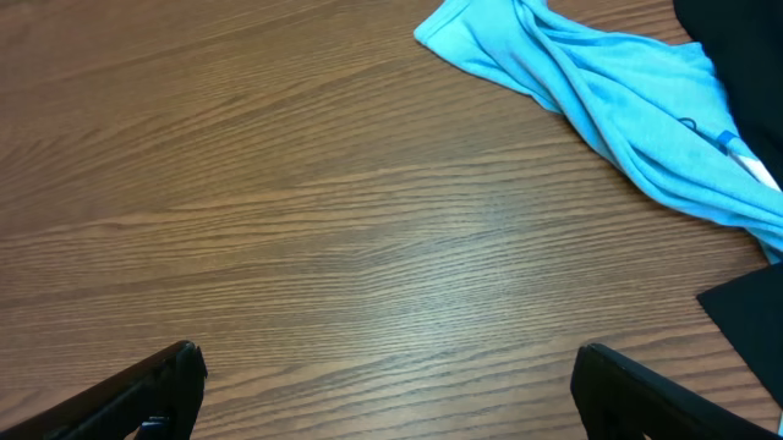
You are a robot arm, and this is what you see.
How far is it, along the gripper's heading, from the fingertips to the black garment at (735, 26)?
293 mm or so.
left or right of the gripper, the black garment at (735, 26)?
Pretty sure it's right.
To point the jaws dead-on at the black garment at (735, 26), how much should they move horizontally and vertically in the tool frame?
It's 286 mm right and 81 mm up in the gripper's frame.
